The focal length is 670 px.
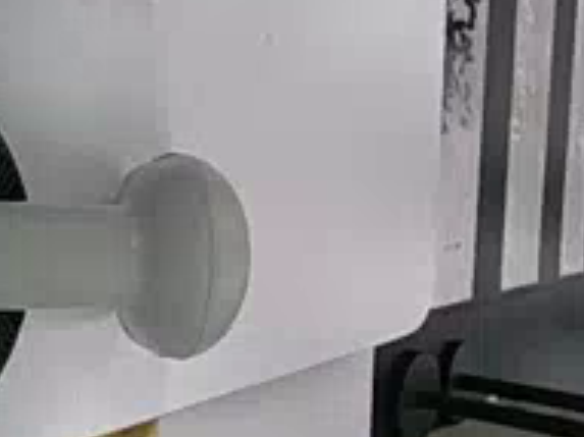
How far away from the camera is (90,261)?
0.707 ft

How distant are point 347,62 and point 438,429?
7.404ft

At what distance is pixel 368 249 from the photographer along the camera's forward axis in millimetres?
438

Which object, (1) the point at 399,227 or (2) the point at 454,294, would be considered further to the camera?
(2) the point at 454,294

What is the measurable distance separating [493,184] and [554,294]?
3.911 feet

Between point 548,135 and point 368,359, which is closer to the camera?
point 368,359

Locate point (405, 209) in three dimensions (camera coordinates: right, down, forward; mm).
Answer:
(78, -6, 480)

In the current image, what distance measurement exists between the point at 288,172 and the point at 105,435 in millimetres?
165

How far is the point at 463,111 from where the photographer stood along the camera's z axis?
2.518m

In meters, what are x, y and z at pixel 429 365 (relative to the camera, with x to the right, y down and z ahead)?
(0.461, 0.501, 2.289)

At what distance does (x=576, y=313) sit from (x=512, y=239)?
4.443ft

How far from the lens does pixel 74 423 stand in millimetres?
256

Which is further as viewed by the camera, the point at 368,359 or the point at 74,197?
the point at 368,359

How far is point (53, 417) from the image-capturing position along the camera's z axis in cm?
24.7

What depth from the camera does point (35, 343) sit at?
24.0 cm

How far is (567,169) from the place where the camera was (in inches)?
146.72

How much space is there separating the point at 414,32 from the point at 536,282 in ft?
10.390

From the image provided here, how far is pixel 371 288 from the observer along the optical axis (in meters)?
0.442

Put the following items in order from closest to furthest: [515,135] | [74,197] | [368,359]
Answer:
1. [74,197]
2. [368,359]
3. [515,135]

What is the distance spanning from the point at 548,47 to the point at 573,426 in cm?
200.2

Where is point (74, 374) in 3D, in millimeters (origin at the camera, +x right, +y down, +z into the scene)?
(-87, 62, 255)

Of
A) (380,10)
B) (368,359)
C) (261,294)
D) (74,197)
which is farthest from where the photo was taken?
(368,359)

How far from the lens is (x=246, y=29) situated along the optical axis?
329mm
